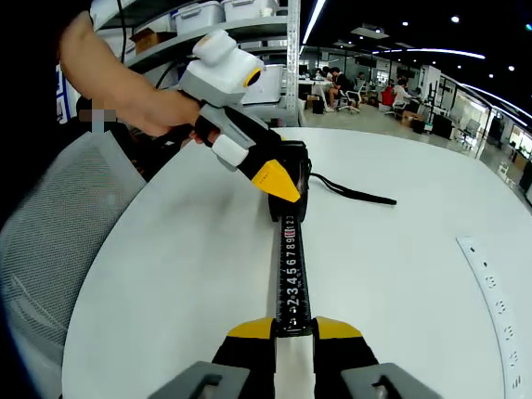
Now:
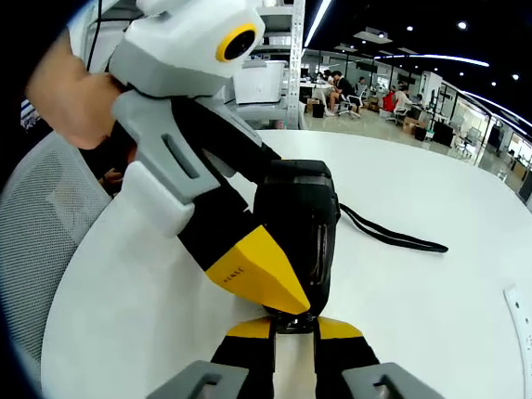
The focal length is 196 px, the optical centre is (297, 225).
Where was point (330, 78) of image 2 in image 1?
[329, 74]
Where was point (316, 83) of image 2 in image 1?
[315, 80]
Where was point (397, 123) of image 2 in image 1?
[396, 117]
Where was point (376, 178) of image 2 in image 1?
[350, 160]
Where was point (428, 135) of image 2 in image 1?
[427, 127]
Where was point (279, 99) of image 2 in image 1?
[279, 99]
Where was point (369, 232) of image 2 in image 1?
[336, 191]
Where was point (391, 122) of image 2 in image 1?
[390, 115]
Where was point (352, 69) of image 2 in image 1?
[351, 64]
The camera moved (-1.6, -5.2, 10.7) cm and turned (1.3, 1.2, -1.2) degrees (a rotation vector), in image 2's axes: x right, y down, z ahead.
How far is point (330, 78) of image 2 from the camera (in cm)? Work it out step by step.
Match in image 1: (329, 74)
Lens distortion: too large to triangulate
Depth: about 332.5 cm
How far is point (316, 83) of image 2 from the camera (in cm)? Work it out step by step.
Match in image 1: (315, 80)
Lens distortion: too large to triangulate
Depth: about 320.4 cm
